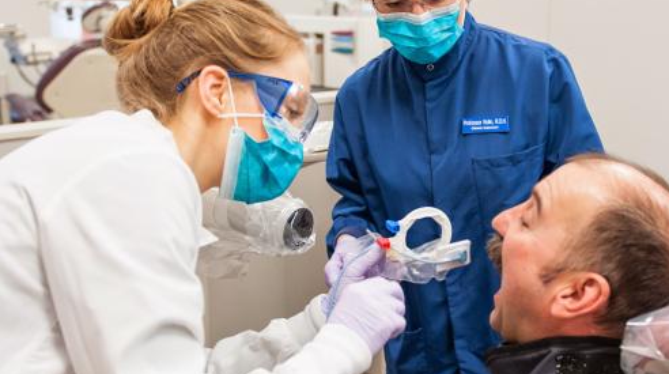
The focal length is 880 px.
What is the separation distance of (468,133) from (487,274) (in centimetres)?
28

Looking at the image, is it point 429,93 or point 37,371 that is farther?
point 429,93

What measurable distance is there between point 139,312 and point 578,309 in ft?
1.83

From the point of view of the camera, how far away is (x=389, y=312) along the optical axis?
1209mm

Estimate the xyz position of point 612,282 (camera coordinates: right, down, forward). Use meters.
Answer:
(0.36, 0.12, 1.11)

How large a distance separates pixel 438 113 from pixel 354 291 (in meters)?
0.59

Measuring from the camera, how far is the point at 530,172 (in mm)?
1682

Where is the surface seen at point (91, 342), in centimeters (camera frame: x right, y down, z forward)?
(-25, 16, 91)

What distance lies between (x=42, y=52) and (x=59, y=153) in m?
2.74

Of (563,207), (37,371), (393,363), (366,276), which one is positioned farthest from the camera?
(393,363)

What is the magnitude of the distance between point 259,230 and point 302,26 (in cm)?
185

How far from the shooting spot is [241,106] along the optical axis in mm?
1213

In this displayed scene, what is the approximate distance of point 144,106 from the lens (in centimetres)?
123

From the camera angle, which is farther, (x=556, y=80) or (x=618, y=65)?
(x=618, y=65)

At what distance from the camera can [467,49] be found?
172 centimetres

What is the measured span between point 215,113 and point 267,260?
198cm

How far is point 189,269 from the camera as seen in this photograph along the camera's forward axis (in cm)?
99

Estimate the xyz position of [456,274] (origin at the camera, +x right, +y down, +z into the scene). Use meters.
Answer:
(0.23, 0.17, 1.68)

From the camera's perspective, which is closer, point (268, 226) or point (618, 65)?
point (268, 226)

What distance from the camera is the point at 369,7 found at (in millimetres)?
3441

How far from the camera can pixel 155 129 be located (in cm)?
109

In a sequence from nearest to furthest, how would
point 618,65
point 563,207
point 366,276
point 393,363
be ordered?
point 563,207, point 366,276, point 393,363, point 618,65

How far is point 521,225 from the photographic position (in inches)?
47.9
